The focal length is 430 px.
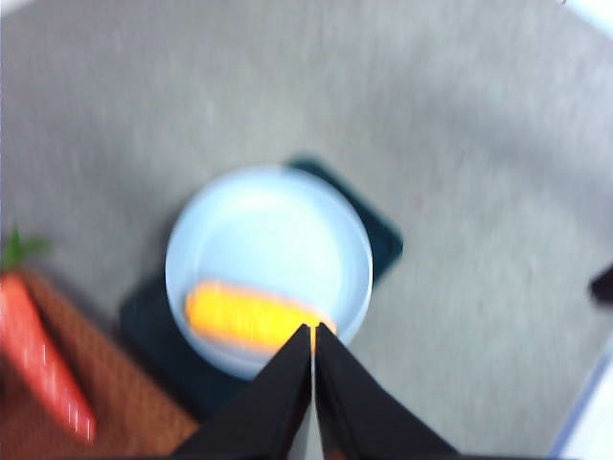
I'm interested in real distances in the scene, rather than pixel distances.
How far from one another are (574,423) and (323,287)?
28.6 centimetres

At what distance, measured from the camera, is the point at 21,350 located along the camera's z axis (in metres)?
0.338

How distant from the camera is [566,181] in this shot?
566mm

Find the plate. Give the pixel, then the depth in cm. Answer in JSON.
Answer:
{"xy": [279, 225], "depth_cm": 47.8}

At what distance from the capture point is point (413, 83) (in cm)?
59.8

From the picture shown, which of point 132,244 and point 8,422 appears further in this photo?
point 132,244

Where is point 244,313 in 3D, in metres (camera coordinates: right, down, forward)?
(-0.063, 0.076, 0.399)

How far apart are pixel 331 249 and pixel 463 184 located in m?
0.196

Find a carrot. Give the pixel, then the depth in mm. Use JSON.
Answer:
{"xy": [38, 350], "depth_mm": 345}

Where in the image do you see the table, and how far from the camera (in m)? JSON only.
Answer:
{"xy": [479, 192], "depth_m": 0.540}

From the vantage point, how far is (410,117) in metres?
0.573

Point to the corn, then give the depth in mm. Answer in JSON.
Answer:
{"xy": [254, 319], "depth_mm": 398}

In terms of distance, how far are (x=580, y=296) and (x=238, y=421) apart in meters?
0.533

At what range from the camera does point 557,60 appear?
659 millimetres

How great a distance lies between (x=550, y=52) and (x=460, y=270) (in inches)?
16.15

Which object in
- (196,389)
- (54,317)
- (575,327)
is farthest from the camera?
(575,327)

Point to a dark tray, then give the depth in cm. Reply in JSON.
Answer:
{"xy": [383, 235], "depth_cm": 49.2}

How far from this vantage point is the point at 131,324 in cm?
41.2

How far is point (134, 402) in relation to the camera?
13.33 inches

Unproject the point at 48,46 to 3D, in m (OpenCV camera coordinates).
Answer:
(-0.326, -0.226, 0.536)

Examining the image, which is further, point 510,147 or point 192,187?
point 510,147

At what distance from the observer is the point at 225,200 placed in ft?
1.511
